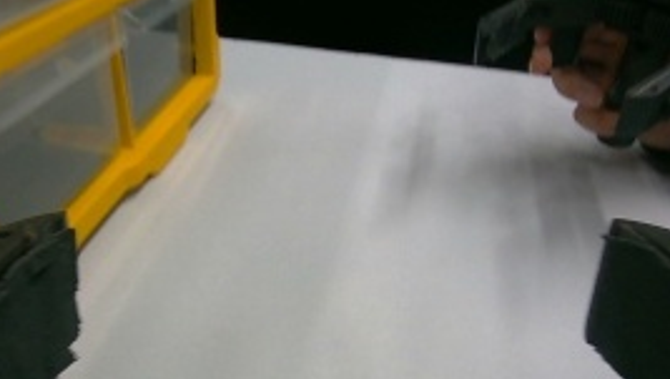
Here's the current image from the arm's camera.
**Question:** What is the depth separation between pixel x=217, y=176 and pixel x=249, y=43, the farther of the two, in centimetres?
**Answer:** 21 centimeters

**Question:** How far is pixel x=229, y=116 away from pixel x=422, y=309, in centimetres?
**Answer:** 23 centimeters

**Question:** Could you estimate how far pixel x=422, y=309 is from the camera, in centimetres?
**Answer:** 27 centimeters

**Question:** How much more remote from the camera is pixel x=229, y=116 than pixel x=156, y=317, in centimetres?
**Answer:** 18 centimeters

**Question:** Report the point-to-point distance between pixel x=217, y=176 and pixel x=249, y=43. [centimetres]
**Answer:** 25 centimeters

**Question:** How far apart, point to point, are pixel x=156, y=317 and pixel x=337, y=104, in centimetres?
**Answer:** 26 centimeters

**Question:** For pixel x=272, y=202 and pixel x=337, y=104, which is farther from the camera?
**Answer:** pixel x=337, y=104

